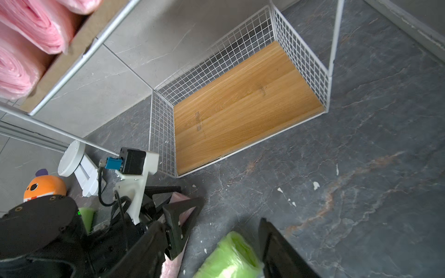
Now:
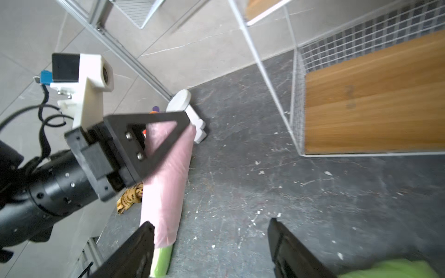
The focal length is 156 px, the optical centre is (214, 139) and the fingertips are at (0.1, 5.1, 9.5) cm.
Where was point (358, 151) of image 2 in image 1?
[206, 162]
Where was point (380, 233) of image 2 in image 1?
[222, 220]
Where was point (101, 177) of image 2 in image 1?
out of view
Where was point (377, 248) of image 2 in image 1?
[221, 232]
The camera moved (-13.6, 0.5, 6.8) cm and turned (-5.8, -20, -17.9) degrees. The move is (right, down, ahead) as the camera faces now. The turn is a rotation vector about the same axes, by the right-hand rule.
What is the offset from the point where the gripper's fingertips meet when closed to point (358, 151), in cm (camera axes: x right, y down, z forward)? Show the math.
In image 1: (206, 162)
Lens distortion: small
Without the rotation = (206, 162) rotated by (5.8, 20, 17.9) degrees = (256, 152)
Disparity in x = 256 - 358 = -102 px
Pixels from centre = 256 - 214 = 42 px
Depth = (focal length * move right - pixels from centre * move ahead) / disparity = (156 * (-13.6) - 42 * 6.8) / (-102) = (-2121.6 - 285.6) / (-102) = -2407.2 / (-102) = 23.6 cm
Right of the camera: about 22.0 cm
Down from the camera: about 1.8 cm
Offset = (right, down, depth) - fingertips = (22.0, 1.8, 23.6) - (0.1, 5.1, 9.5) = (21.9, -3.3, 14.1) cm
Would the fingertips close on that exact spot? no
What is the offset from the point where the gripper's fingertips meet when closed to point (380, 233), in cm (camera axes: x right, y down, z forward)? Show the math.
In image 1: (222, 220)
Lens distortion: small
Without the rotation = (222, 220) rotated by (5.8, 20, 17.9) degrees = (253, 212)
Disparity in x = 253 - 380 = -127 px
Pixels from centre = 253 - 214 = 39 px
Depth = (focal length * move right - pixels from centre * move ahead) / disparity = (156 * (-13.6) - 39 * 6.8) / (-127) = (-2121.6 - 265.2) / (-127) = -2386.8 / (-127) = 18.8 cm
Right of the camera: about 20.1 cm
Down from the camera: about 10.7 cm
Offset = (right, down, depth) - fingertips = (20.1, 10.7, 18.8) - (0.1, 5.1, 9.5) = (20.0, 5.6, 9.3) cm
Would the fingertips close on that exact spot? no
